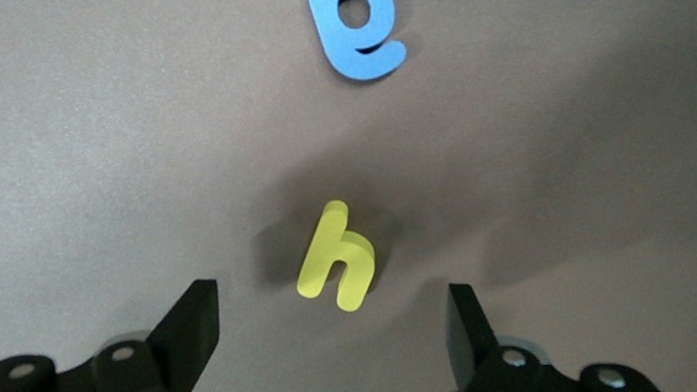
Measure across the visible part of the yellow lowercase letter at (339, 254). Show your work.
Real size ≈ 2.3 cm
Edges: (310, 244), (375, 267)
Size in the image = sqrt((375 - 310)^2 + (267 - 244)^2) = 69 px
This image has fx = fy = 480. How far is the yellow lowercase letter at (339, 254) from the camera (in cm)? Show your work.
Depth = focal length * real size / size in the image = 480 * 2.3 / 69 = 16.0 cm
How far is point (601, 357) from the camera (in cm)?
17.3
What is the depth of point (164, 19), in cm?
14.9
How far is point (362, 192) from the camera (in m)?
0.161
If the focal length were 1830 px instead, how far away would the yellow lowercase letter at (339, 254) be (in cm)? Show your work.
Depth = focal length * real size / size in the image = 1830 * 2.3 / 69 = 61.0 cm
